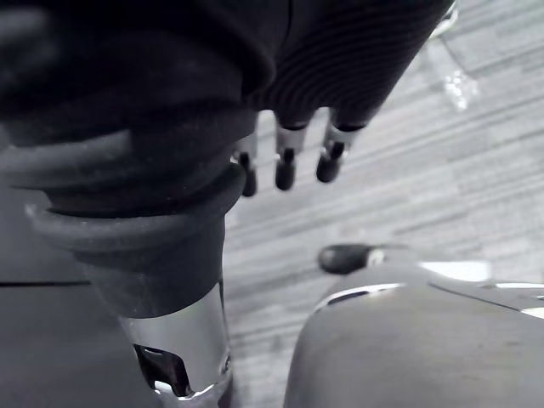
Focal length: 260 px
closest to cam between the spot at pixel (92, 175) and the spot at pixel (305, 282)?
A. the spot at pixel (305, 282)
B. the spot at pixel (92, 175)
B
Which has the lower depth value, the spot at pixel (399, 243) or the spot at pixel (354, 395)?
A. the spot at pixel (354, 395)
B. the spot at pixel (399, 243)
A
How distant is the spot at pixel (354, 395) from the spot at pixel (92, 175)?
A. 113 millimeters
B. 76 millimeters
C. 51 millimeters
A
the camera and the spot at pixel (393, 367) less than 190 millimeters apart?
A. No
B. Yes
B
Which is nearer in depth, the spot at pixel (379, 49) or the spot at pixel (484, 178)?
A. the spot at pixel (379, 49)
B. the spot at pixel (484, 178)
A
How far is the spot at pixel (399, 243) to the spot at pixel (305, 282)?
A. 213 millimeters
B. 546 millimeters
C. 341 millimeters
A
